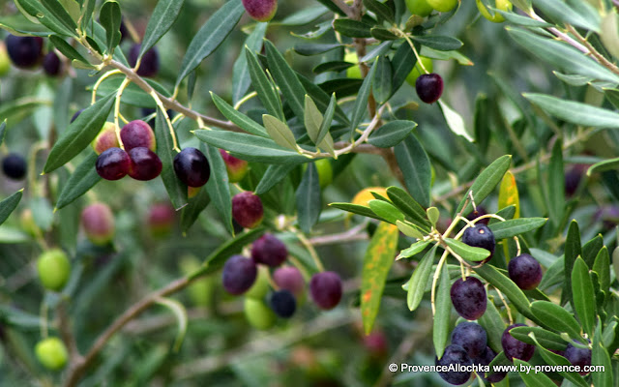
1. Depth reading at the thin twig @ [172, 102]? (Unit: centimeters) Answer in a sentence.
It's 49.4 centimetres away.
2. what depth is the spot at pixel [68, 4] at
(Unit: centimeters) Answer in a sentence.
It's about 45.0 centimetres away.
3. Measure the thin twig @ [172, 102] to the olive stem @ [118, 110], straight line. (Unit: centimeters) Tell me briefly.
Straight line: 3.1 centimetres.
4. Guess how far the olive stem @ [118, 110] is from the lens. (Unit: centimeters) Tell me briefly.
47.4 centimetres or so.
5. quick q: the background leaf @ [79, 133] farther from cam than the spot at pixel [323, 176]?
no
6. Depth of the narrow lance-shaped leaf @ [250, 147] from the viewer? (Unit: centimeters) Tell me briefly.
Maybe 47.4 centimetres.
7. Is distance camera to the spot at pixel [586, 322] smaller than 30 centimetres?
no
